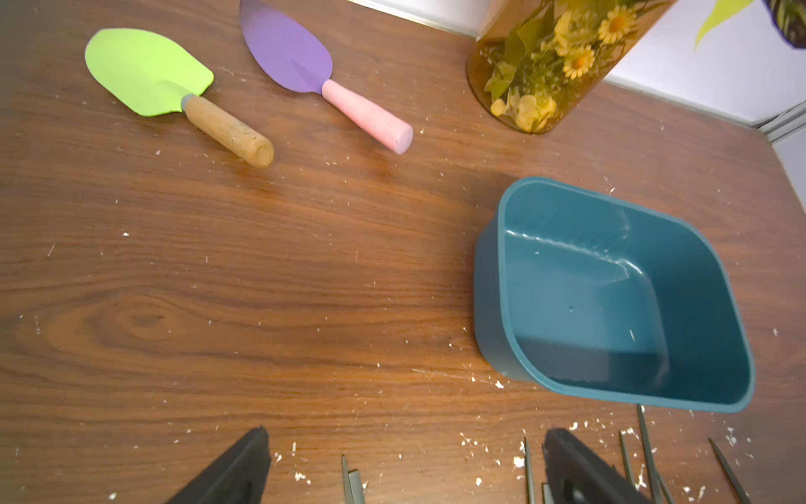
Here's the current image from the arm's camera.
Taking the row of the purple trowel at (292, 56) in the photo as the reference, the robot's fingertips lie below it.
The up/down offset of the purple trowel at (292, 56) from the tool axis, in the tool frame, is 142 mm up.
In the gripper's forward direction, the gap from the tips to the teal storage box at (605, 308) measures 188 mm.
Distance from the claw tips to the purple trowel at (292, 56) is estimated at 341 mm.
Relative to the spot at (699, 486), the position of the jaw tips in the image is higher.
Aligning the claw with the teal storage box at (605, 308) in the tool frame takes 213 mm right and 77 mm down.
